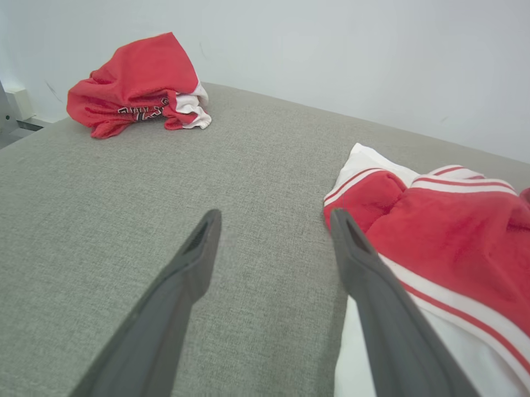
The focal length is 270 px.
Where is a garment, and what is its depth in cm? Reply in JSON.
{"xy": [143, 87], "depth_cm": 28.3}
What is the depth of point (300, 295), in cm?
18.2
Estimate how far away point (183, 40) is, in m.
0.597
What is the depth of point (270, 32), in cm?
55.6
